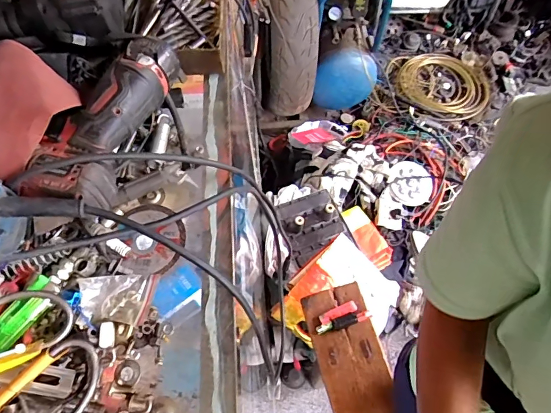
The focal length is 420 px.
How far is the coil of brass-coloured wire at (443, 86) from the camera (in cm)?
170.9
